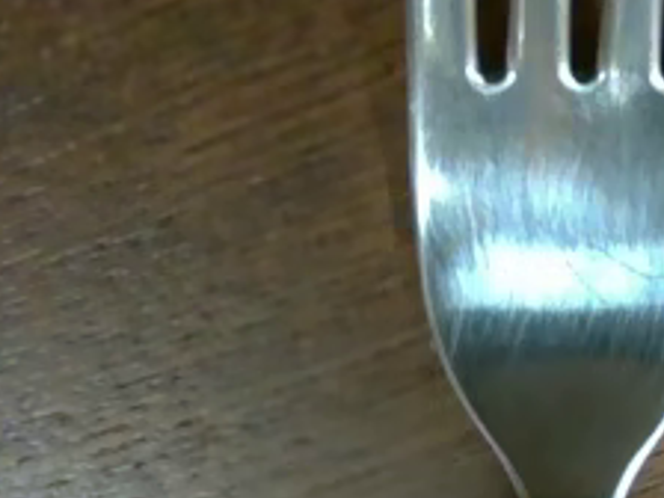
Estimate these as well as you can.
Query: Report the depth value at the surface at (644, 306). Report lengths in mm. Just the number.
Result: 72
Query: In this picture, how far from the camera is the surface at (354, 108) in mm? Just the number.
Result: 75
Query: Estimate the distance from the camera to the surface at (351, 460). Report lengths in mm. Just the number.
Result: 89
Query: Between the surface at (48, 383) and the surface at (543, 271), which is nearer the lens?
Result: surface at (543, 271)
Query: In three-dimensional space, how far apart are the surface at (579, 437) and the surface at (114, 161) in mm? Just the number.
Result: 43
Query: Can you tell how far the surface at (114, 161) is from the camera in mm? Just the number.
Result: 82
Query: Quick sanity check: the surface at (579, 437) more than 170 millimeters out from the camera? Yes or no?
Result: no
